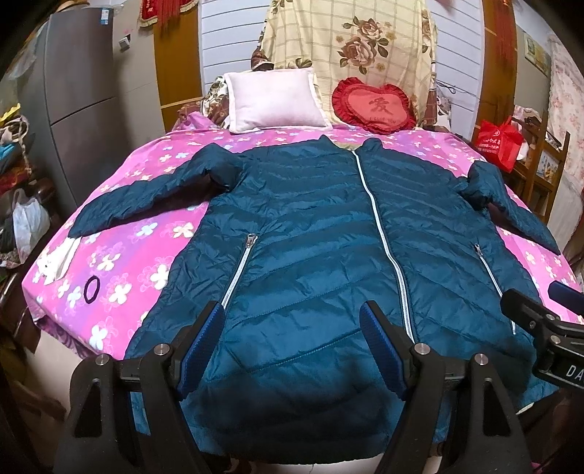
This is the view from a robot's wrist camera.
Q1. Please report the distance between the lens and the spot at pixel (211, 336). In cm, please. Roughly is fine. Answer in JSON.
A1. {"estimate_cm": 9}

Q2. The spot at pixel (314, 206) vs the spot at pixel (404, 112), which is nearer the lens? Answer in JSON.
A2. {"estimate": "spot at pixel (314, 206)"}

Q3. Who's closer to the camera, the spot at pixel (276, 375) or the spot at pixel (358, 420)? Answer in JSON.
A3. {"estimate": "spot at pixel (358, 420)"}

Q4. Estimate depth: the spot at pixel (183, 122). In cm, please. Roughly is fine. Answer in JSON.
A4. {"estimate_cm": 83}

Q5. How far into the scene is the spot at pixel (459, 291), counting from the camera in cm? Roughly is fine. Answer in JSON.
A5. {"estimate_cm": 20}

